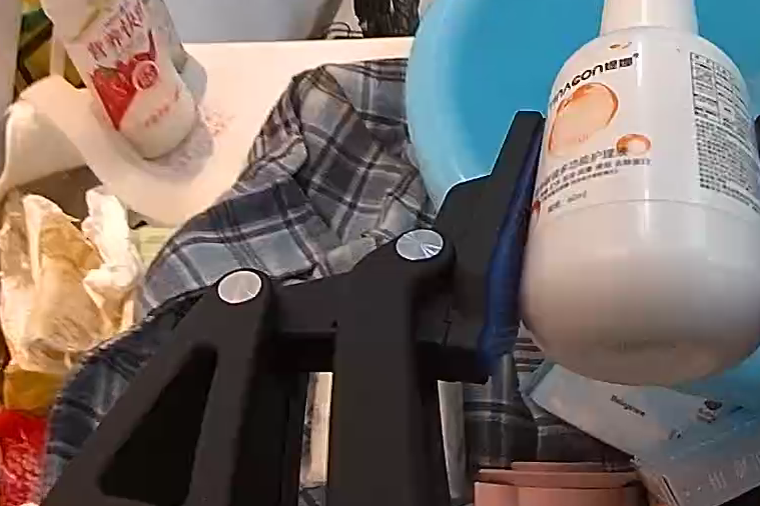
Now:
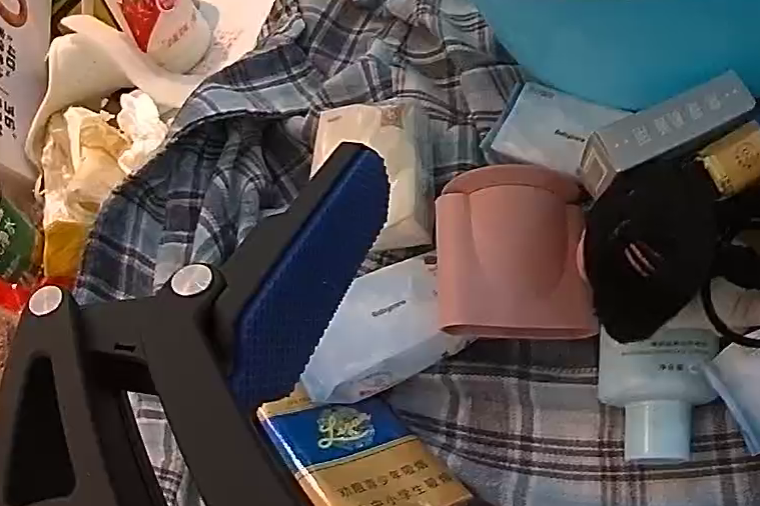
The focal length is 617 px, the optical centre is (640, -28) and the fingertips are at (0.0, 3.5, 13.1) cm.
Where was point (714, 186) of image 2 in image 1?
out of view
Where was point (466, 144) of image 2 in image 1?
[501, 380]
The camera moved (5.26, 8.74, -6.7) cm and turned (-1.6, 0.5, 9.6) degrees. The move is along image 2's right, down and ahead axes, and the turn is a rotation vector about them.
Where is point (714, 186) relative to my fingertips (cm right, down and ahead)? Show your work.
In image 1: out of view, so can't triangulate
Depth ≈ 20.3 cm
Right of the camera ≈ 2.6 cm
Down from the camera ≈ 7.4 cm
From the fingertips = (right, down, depth) − fingertips = (2.6, 7.4, 20.3) − (0.0, 3.5, 13.1) = (2.6, 3.9, 7.2) cm
Would the fingertips close on that exact spot? no
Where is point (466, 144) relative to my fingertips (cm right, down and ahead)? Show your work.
In image 1: (501, 380)
Lens distortion: too large to triangulate
Depth ≈ 28.3 cm
Right of the camera ≈ -8.5 cm
Down from the camera ≈ 8.4 cm
From the fingertips = (right, down, depth) − fingertips = (-8.5, 8.4, 28.3) − (0.0, 3.5, 13.1) = (-8.5, 4.9, 15.2) cm
Would the fingertips close on that exact spot? no
